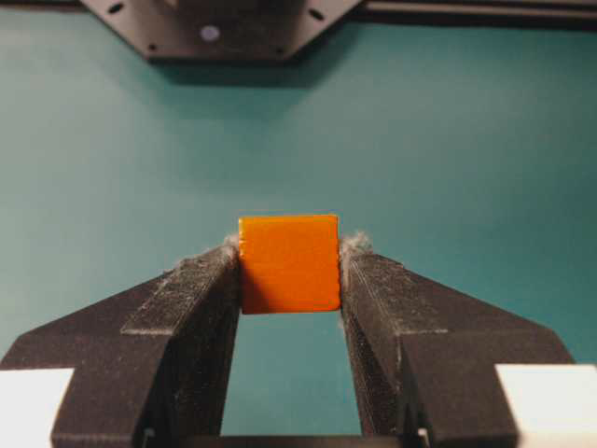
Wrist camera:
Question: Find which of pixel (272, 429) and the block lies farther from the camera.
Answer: pixel (272, 429)

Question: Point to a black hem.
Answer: can't see any black hem

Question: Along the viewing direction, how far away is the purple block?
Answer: not found

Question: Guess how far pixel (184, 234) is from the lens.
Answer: 13.3 inches

